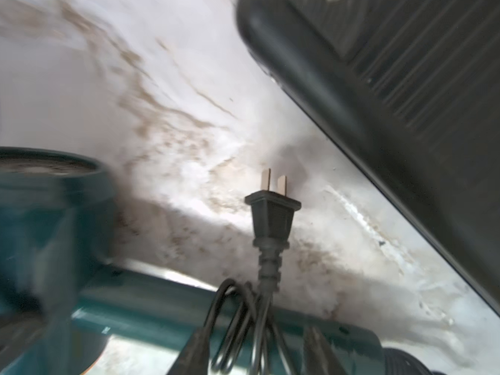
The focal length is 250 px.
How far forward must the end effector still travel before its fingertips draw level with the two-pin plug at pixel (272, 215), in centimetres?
Around 4 centimetres forward.
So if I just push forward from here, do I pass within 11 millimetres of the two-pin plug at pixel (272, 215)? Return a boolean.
False
